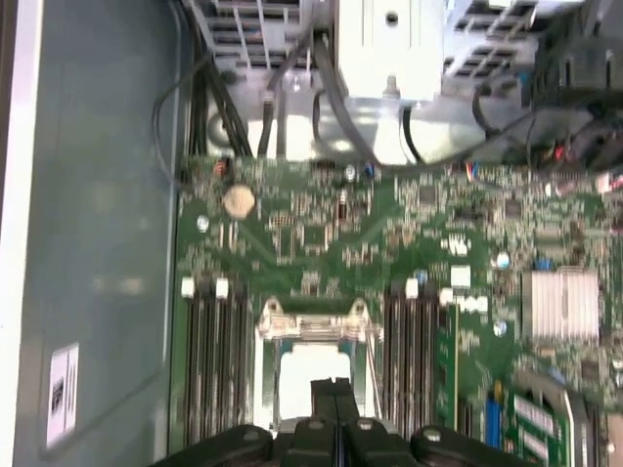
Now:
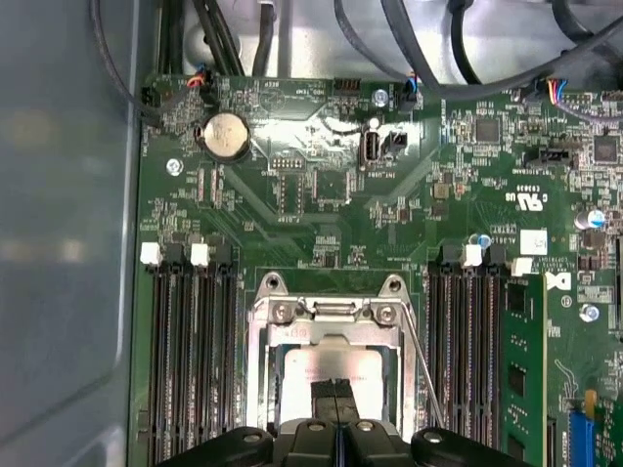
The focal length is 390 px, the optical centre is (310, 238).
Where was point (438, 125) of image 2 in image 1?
[392, 192]
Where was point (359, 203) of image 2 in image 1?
[334, 249]
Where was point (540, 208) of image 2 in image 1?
[465, 251]
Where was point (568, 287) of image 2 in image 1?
[485, 309]
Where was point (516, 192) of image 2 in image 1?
[448, 240]
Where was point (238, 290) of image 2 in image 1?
[247, 312]
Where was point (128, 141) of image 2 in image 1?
[170, 206]
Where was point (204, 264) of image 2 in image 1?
[225, 295]
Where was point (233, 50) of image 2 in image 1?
[243, 135]
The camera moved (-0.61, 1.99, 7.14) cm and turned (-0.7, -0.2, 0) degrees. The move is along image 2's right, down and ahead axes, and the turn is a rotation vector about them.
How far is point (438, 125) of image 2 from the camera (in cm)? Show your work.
Same point in image 1: (392, 192)
Lens distortion: small
Corrected for the turn = (392, 192) rotated by (0.7, 0.2, 0) degrees = (394, 187)
Disparity in y = 187 - 125 = 62 px
Pixels from centre = 187 - 238 = -51 px
Depth = (focal length * move down - pixels from centre * move ahead) / disparity = (390 * 1.99 - (-51) * 7.14) / 62 = (776.1 - (-364.14)) / 62 = 1140.24 / 62 = 18.4 cm
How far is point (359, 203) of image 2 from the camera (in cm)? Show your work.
Same point in image 1: (334, 249)
Lens distortion: small
Corrected for the turn = (334, 249) rotated by (0.7, 0.2, 0) degrees = (335, 244)
Disparity in y = 244 - 203 = 41 px
Pixels from centre = 244 - 238 = 6 px
Depth = (focal length * move down - pixels from centre * move ahead) / disparity = (390 * 1.99 - 6 * 7.14) / 41 = (776.1 - 42.84) / 41 = 733.26 / 41 = 17.9 cm
